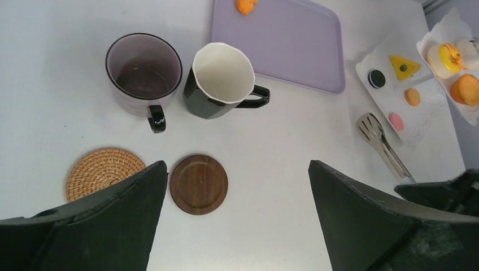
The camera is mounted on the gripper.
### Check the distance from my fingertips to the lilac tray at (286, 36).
0.436 m away.

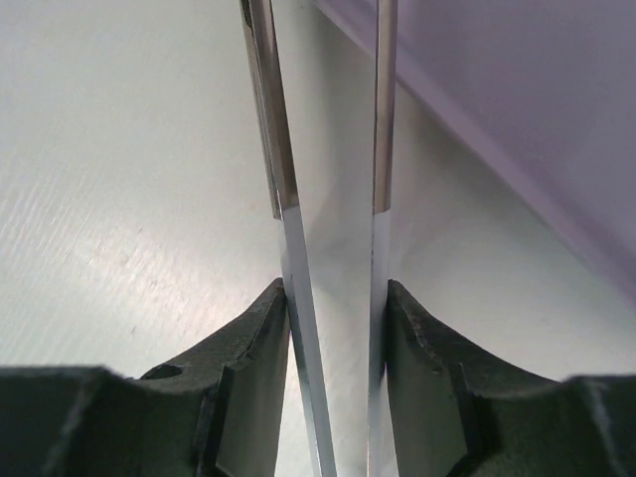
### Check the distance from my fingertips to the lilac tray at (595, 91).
0.106 m away.

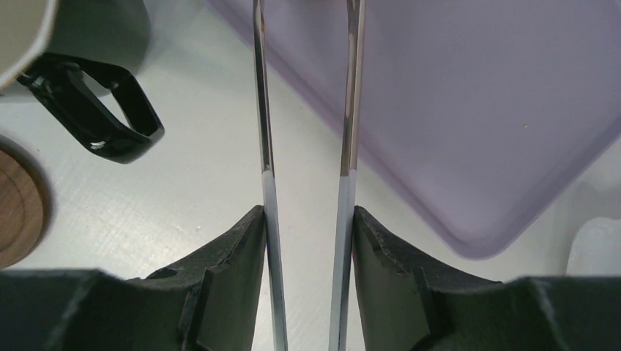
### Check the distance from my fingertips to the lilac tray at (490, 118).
0.167 m away.

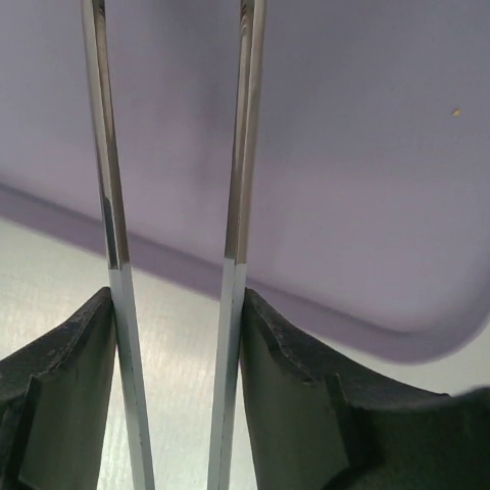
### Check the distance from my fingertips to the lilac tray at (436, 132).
0.123 m away.

